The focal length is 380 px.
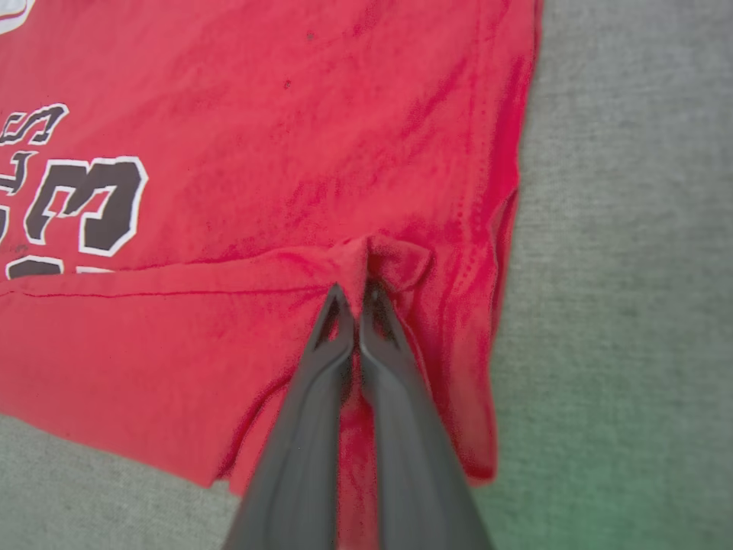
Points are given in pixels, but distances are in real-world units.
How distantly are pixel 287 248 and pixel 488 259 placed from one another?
6.0 centimetres

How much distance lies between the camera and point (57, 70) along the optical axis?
20.0cm

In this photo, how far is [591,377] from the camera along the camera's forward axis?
0.089m

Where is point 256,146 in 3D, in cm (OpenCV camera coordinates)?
(-3.8, -4.5, 12.8)

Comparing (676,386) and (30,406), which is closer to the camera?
(676,386)

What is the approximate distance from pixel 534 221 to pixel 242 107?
0.109 meters

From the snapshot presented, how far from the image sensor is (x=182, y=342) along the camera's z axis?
0.125 metres

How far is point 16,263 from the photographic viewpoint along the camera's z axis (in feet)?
0.555

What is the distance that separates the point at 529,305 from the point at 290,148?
0.088m

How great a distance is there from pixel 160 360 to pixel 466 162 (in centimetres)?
11.9

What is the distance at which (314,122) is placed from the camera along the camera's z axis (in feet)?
0.408

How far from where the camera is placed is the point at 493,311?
0.097 m

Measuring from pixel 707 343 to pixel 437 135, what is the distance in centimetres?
8.3

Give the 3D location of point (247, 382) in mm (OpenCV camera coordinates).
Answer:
(-36, 32, 112)

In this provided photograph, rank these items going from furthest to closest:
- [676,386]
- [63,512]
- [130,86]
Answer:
[130,86], [63,512], [676,386]

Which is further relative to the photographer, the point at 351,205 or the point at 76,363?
the point at 76,363

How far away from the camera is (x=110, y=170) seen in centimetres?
15.5

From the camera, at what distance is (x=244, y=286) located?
0.390 feet

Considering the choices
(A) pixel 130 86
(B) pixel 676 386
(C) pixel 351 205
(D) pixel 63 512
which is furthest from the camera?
(A) pixel 130 86

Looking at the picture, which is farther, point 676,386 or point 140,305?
point 140,305

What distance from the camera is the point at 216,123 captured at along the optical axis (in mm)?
136

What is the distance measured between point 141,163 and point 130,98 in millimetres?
39

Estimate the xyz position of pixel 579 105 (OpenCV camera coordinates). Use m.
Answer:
(0.057, -0.046, 0.101)
